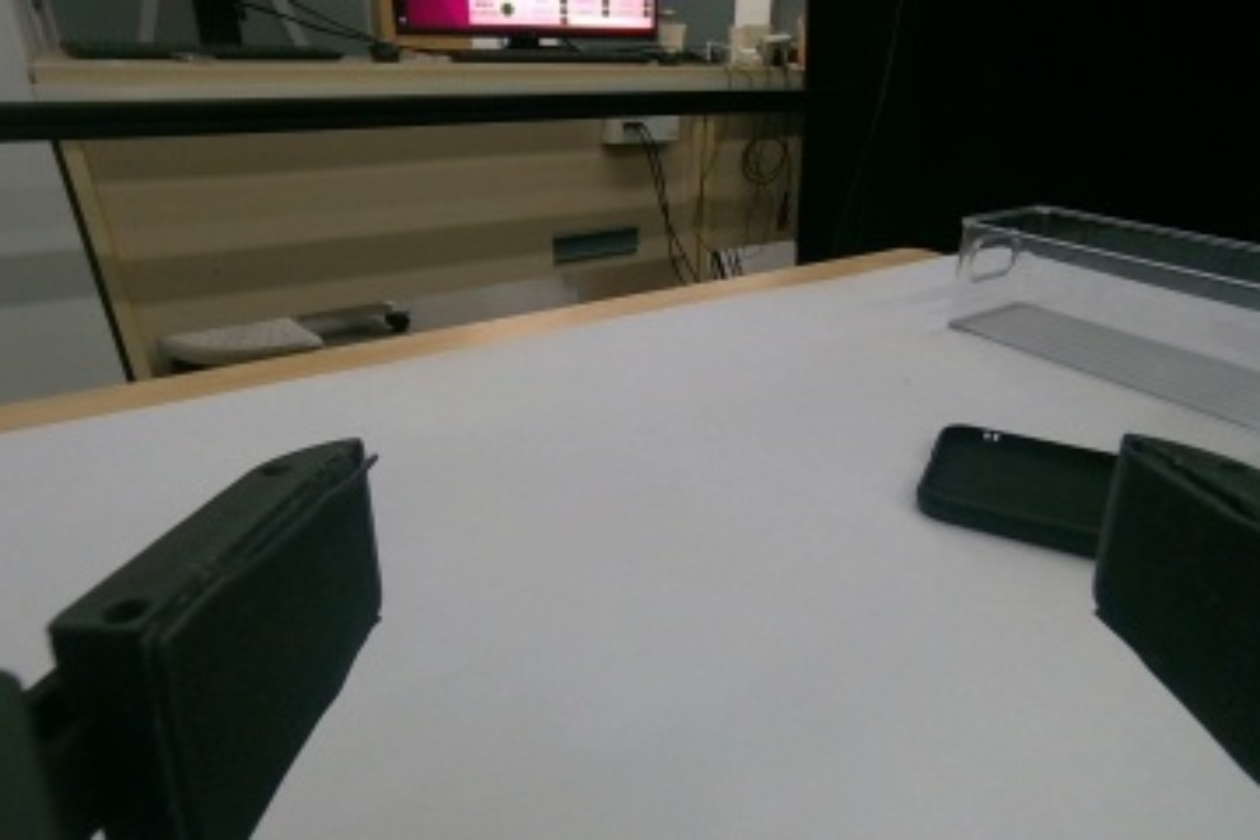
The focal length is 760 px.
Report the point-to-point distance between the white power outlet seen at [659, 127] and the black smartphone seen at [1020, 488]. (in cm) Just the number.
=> 145.0
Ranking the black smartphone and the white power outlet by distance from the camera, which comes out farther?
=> white power outlet
